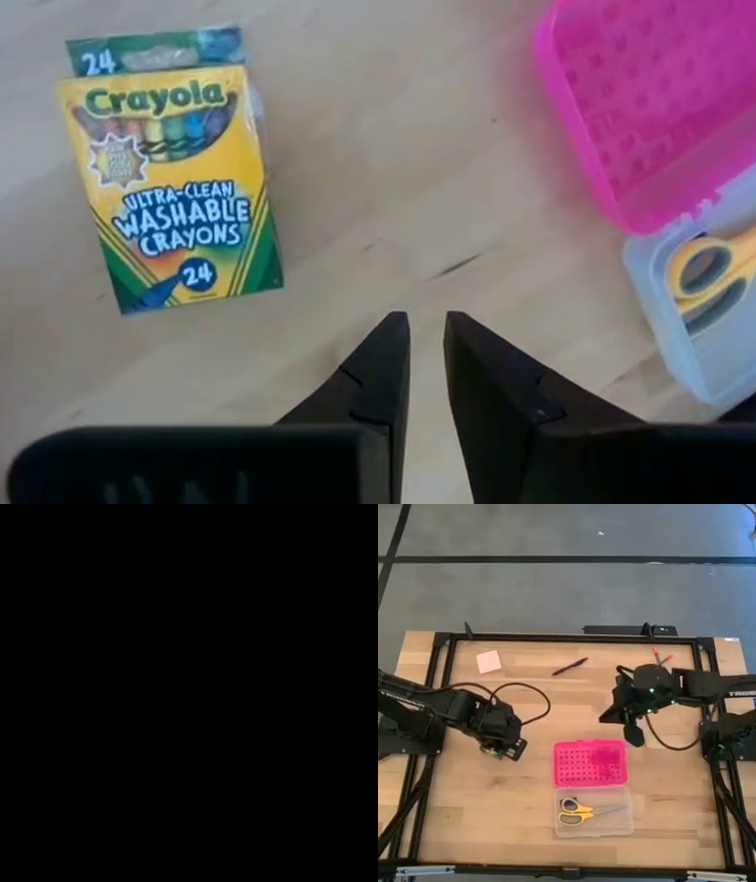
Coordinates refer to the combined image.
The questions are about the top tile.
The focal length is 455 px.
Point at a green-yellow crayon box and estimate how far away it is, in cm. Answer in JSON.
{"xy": [174, 168], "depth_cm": 18.4}
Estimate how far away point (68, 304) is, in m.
0.216
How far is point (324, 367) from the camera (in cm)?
25.7
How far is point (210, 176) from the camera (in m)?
0.188
